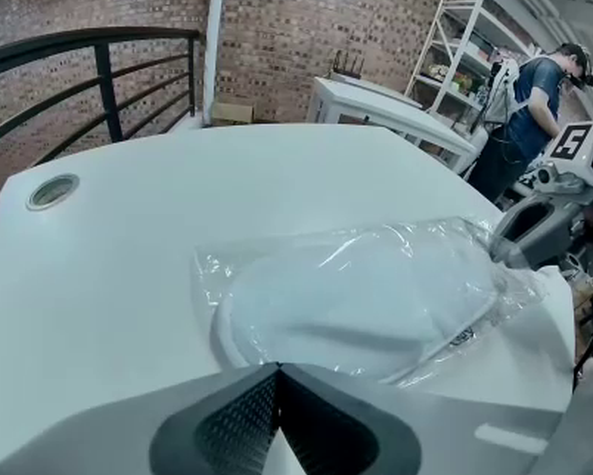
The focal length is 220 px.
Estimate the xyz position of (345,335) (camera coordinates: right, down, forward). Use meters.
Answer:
(0.035, 0.067, 0.144)

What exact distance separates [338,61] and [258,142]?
8.071ft

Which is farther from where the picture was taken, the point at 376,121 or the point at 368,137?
the point at 376,121

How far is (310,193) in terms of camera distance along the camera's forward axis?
25.9 centimetres

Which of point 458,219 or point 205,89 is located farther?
point 205,89

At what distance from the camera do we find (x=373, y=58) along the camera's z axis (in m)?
2.04

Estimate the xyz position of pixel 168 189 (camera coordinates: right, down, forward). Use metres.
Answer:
(-0.130, -0.052, 0.210)

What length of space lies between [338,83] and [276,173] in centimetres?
126.9

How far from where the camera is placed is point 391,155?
42.7 cm

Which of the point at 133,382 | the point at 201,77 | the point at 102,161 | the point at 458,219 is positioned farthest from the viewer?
the point at 201,77

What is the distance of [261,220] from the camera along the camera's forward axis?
0.684 ft

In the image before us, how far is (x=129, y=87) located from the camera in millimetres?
1846

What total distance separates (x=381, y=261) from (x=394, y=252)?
0.03m

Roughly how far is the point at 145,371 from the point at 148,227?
11.9 centimetres

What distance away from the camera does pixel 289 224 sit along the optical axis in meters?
0.21

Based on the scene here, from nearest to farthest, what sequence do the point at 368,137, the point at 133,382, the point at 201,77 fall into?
the point at 133,382 → the point at 368,137 → the point at 201,77

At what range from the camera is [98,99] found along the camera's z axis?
1802mm

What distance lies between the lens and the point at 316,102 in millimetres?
1136

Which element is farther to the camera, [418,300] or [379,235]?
[379,235]

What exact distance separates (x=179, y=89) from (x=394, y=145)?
2.54 metres

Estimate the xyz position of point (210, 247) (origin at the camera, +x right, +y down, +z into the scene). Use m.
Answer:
(-0.069, 0.007, 0.173)

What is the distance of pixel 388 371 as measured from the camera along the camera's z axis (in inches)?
5.25

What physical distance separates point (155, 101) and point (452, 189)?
2844mm
